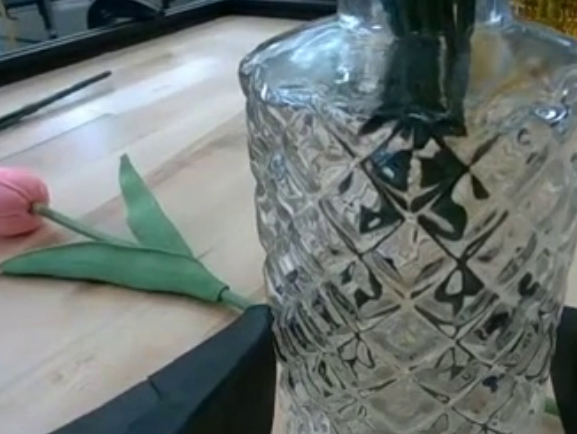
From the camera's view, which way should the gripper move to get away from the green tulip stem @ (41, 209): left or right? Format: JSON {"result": "right"}
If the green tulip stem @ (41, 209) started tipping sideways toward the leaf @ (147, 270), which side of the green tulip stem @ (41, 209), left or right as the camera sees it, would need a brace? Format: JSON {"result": "right"}
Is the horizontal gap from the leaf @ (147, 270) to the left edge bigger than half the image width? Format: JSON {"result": "no"}
